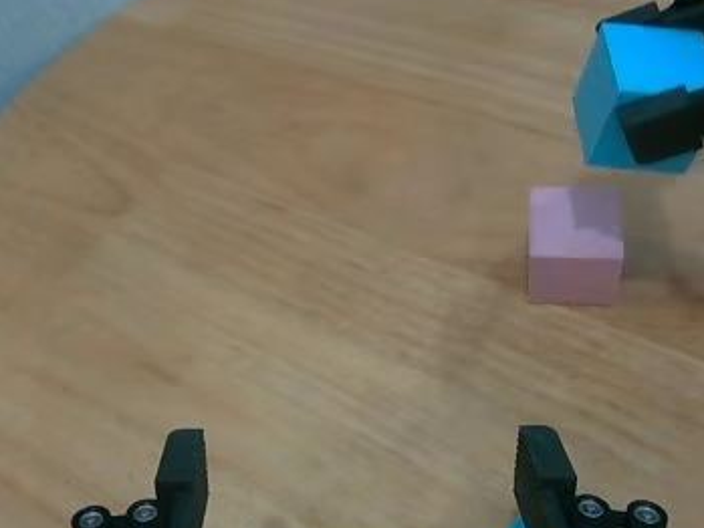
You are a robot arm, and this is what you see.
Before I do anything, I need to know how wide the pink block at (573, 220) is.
roughly 1.2 in
